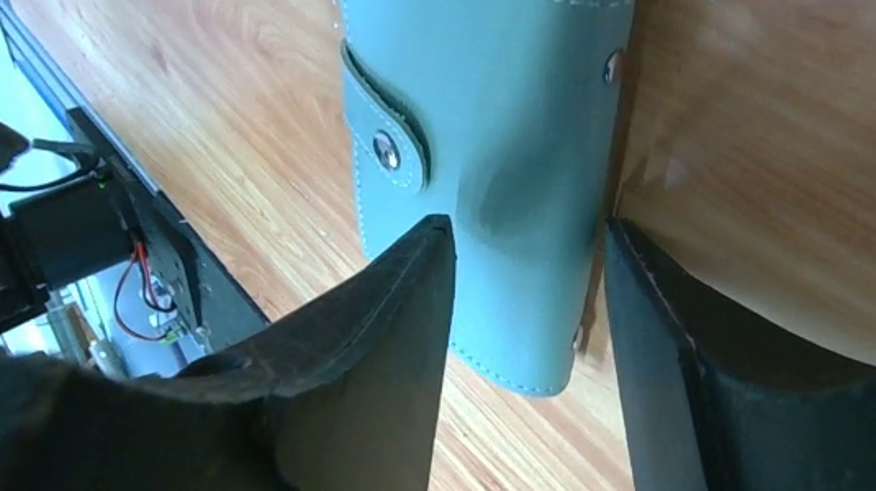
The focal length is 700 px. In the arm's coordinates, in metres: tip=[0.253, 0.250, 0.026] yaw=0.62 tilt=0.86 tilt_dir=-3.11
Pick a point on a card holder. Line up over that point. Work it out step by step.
Card holder: at (482, 87)
Where the gripper would land: (510, 233)
Gap right in the picture ~ -0.003 m
Gap up in the picture ~ 0.033 m
Picture right, in the arm's axes = (cos(yaw), sin(yaw)) = (cos(0.62), sin(0.62)) = (0.814, 0.581)
Picture up, in the arm's axes = (-sin(yaw), cos(yaw)) = (-0.581, 0.814)
Move = gap right * picture right + gap up * picture up = -0.003 * (0.814, 0.581) + 0.033 * (-0.581, 0.814) = (-0.022, 0.025) m
Goal = tip + move = (0.253, 0.250) + (-0.022, 0.025) = (0.231, 0.275) m
Length of the move = sqrt((-0.022)**2 + 0.025**2) = 0.033 m
Lined up already (within 0.02 m)? 0.033 >= 0.02, so no
